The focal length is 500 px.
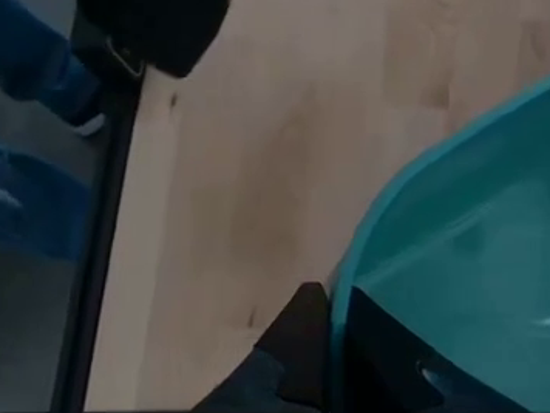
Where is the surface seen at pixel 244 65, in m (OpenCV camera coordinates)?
(-0.020, -0.096, 0.345)

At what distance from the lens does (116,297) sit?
0.317 metres

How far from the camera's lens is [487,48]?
0.332 meters

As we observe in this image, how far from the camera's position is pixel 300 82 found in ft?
1.110

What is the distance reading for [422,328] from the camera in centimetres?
16.0

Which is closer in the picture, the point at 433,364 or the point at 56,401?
the point at 433,364

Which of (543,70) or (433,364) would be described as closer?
(433,364)

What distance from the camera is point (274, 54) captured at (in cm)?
34.5

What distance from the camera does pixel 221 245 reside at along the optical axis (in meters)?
0.318

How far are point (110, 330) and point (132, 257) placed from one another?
0.047m

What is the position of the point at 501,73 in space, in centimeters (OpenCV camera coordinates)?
(14.8, -8.7, 32.7)

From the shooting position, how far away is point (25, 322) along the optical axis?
107.3cm

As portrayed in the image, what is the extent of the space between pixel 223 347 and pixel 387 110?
0.601 ft

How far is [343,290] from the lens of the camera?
0.320 ft

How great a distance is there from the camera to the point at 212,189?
327 millimetres

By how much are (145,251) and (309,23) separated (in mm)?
189

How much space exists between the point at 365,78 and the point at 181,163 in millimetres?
134

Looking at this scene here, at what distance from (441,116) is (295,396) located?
29.4 cm

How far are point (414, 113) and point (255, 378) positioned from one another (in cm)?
28.9

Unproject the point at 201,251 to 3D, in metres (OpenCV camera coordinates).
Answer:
(-0.046, 0.029, 0.319)
